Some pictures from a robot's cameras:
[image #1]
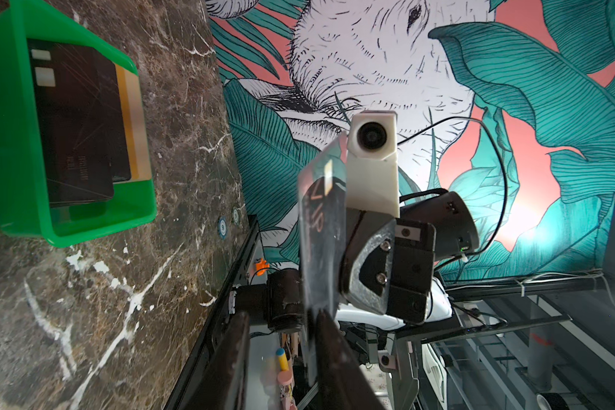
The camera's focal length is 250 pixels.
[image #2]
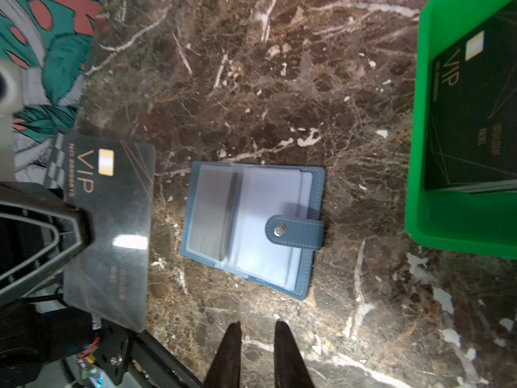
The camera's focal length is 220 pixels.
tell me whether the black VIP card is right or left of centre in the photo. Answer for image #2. Right.
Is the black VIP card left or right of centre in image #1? Left.
